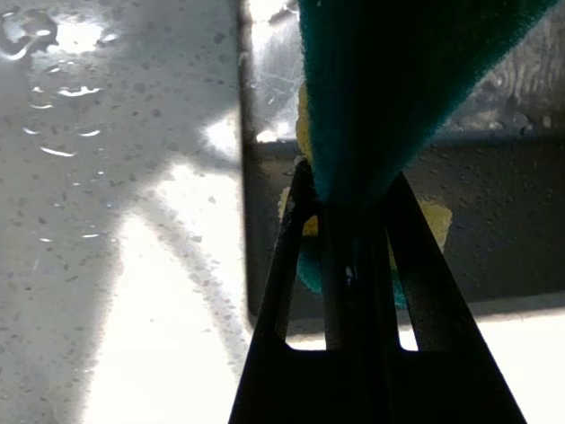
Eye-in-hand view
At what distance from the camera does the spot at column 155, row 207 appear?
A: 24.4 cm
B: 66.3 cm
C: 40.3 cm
A
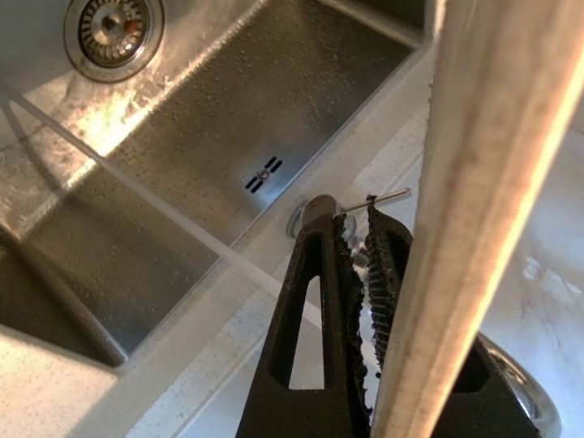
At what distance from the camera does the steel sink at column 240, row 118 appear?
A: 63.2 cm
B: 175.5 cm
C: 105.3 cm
A
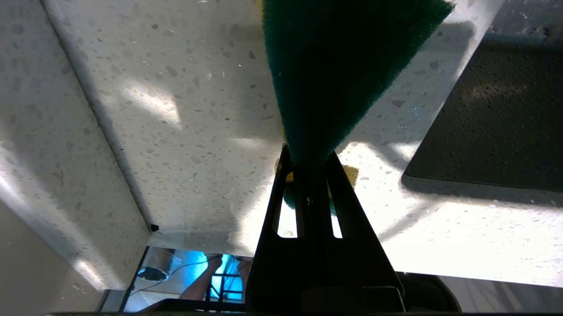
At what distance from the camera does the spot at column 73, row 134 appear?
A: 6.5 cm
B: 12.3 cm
B
